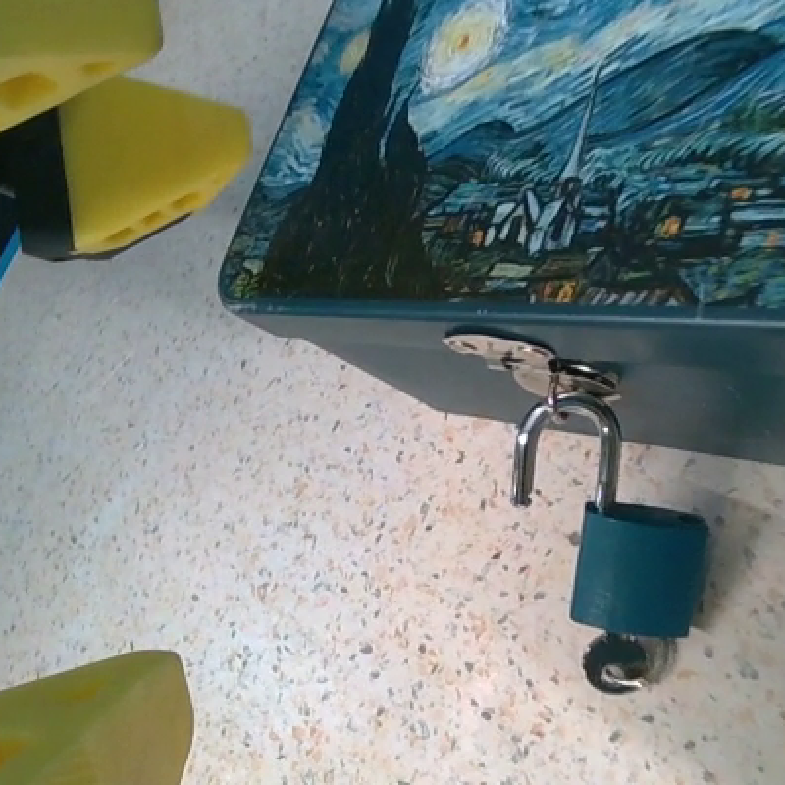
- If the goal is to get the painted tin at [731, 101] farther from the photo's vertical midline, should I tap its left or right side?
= left
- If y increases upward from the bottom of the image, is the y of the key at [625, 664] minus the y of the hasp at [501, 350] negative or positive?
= negative
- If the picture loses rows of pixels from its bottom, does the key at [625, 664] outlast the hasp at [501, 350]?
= no
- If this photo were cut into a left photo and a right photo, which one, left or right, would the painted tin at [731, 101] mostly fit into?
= right
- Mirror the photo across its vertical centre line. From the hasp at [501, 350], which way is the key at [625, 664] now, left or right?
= left
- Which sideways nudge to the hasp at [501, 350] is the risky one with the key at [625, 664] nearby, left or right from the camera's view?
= right
